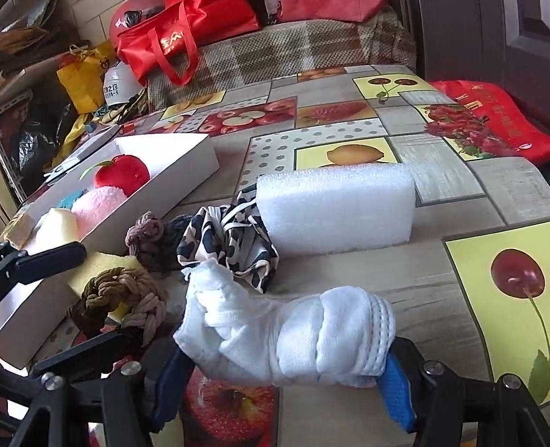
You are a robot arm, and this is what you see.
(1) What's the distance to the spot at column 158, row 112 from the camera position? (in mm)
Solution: 627
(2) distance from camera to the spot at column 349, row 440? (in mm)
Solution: 94
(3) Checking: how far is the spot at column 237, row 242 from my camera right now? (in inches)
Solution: 6.7
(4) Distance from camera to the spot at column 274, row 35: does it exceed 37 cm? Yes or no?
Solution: Yes
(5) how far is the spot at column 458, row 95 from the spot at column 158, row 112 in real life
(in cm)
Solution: 72.1
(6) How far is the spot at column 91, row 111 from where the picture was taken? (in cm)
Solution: 85.7
